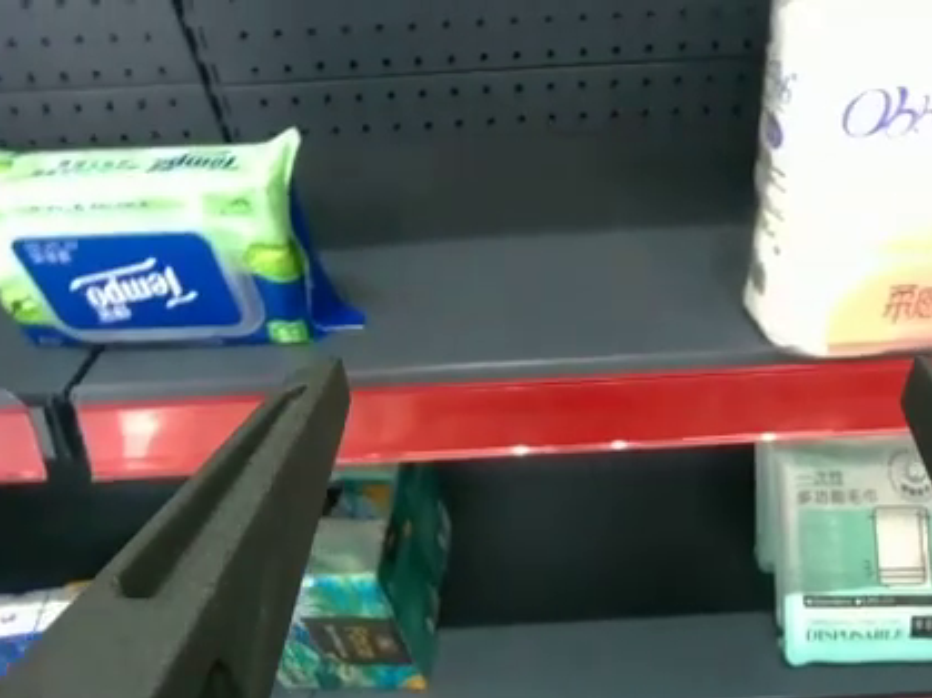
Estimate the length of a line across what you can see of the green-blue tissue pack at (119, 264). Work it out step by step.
Real size ≈ 9.6 cm
Endpoints: (119, 343), (120, 150)
Size in pixels = sqrt((120 - 119)^2 + (343 - 150)^2) = 193 px
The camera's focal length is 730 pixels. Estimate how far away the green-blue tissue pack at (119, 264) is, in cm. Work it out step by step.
Distance from the camera = focal length * real size / size in pixels = 730 * 9.6 / 193 = 36.3 cm
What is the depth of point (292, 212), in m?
0.344
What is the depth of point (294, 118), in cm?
54.6
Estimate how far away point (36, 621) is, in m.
0.546
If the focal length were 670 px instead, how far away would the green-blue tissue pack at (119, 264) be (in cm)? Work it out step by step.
Distance from the camera = focal length * real size / size in pixels = 670 * 9.6 / 193 = 33.3 cm
